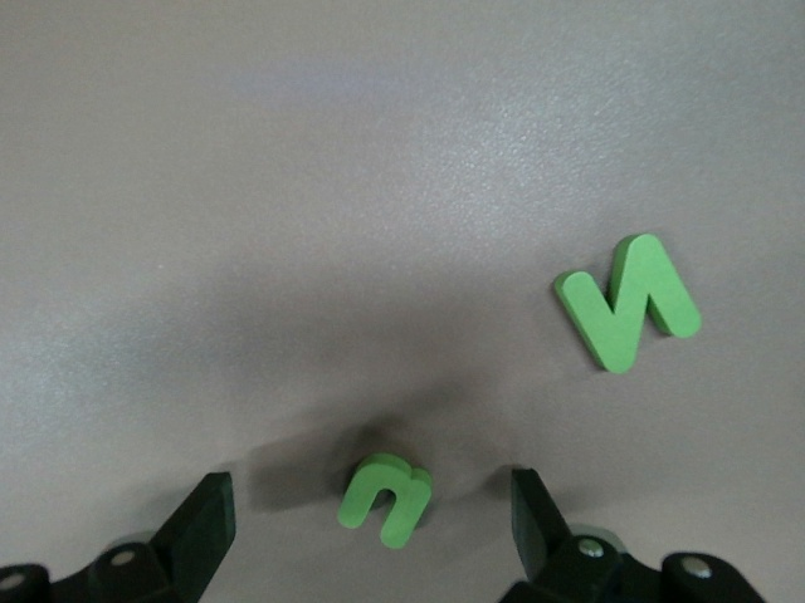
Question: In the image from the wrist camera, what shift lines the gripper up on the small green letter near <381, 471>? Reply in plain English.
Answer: To center the small green letter near <381, 471> on the tool axis, the gripper moves 0.4 centimeters to the right and 1.2 centimeters up.

